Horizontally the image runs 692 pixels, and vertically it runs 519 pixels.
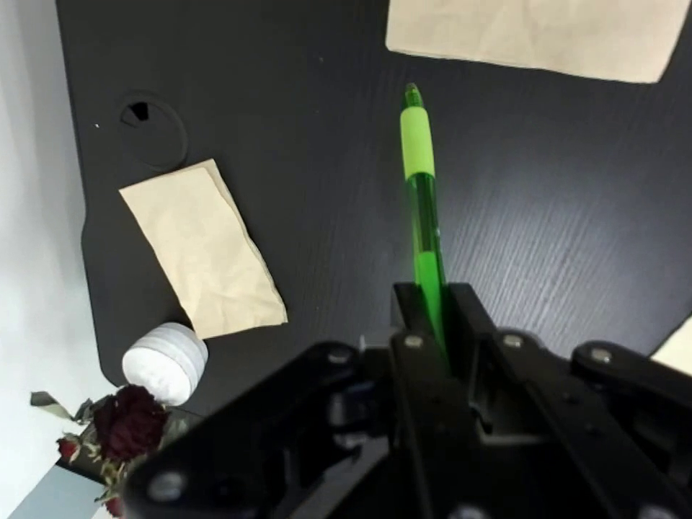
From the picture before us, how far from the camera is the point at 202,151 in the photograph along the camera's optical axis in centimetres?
43.2

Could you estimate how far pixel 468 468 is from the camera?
7.8cm

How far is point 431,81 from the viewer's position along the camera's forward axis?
0.354 m

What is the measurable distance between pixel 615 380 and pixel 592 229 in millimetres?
292

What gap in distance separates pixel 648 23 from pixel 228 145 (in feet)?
0.966

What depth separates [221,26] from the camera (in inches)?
14.72

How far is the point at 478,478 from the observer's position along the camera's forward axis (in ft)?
0.250

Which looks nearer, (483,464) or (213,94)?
(483,464)

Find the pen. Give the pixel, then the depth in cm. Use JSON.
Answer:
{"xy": [419, 144], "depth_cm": 18.7}

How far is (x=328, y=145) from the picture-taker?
39.8 centimetres

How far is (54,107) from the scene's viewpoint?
20.16 inches

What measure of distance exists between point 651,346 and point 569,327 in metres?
0.060

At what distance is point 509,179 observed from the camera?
374 mm

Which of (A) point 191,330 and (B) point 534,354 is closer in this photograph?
(B) point 534,354

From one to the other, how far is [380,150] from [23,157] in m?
0.356

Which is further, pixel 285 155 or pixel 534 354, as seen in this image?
pixel 285 155

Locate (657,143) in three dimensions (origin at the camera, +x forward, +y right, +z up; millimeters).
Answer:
(337, 195, 73)

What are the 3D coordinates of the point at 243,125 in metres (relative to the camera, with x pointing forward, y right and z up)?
(0.410, -0.080, 0.104)
